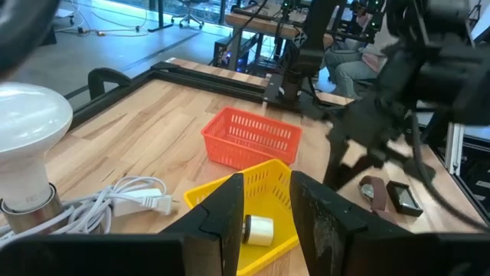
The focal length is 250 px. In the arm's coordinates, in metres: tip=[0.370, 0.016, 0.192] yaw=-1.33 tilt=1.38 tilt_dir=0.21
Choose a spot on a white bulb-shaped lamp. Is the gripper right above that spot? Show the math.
White bulb-shaped lamp: at (36, 112)
Where the gripper would land: below the picture
Error right in the picture ≈ -0.167 m
Error up in the picture ≈ 0.086 m
Picture right, in the arm's axes = (cos(yaw), sin(yaw)) = (cos(-1.33), sin(-1.33)) = (0.238, -0.971)
Picture up, in the arm's axes = (-sin(yaw), cos(yaw)) = (0.971, 0.238)
Move = error right · picture right + error up · picture up = -0.167 · (0.238, -0.971) + 0.086 · (0.971, 0.238) = (0.044, 0.183) m
New position = tip + move = (0.370, 0.016) + (0.044, 0.183) = (0.414, 0.199) m
Length of the move = √(0.044² + 0.183²) = 0.188 m
Lined up (within 0.02 m)? 0.188 ≥ 0.02, so no
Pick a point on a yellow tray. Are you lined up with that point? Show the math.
Yellow tray: at (266, 176)
Where the gripper would land: below the picture
Error right in the picture ≈ 0.044 m
Error up in the picture ≈ 0.202 m
Picture right, in the arm's axes = (cos(yaw), sin(yaw)) = (cos(-1.33), sin(-1.33)) = (0.238, -0.971)
Picture up, in the arm's axes = (-sin(yaw), cos(yaw)) = (0.971, 0.238)
Move = error right · picture right + error up · picture up = 0.044 · (0.238, -0.971) + 0.202 · (0.971, 0.238) = (0.207, 0.005) m
New position = tip + move = (0.370, 0.016) + (0.207, 0.005) = (0.577, 0.021) m
Length of the move = √(0.207² + 0.005²) = 0.207 m
Lined up (within 0.02 m)? 0.207 ≥ 0.02, so no
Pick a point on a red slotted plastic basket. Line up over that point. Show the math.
Red slotted plastic basket: at (249, 139)
Where the gripper would land: below the picture
Error right in the picture ≈ 0.022 m
Error up in the picture ≈ 0.336 m
Picture right, in the arm's axes = (cos(yaw), sin(yaw)) = (cos(-1.33), sin(-1.33)) = (0.238, -0.971)
Picture up, in the arm's axes = (-sin(yaw), cos(yaw)) = (0.971, 0.238)
Move = error right · picture right + error up · picture up = 0.022 · (0.238, -0.971) + 0.336 · (0.971, 0.238) = (0.331, 0.059) m
New position = tip + move = (0.370, 0.016) + (0.331, 0.059) = (0.701, 0.075) m
Length of the move = √(0.331² + 0.059²) = 0.336 m
Lined up already (within 0.02 m)? 0.336 ≥ 0.02, so no
